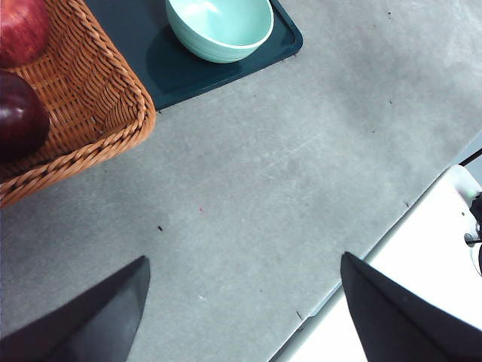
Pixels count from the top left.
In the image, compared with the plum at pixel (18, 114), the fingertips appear lower.
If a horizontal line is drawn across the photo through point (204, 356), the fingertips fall above it.
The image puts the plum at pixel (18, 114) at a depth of 23.7 centimetres.
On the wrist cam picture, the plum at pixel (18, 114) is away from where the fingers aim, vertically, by 3.2 centimetres up.
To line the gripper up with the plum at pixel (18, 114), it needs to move 15.8 centimetres left.
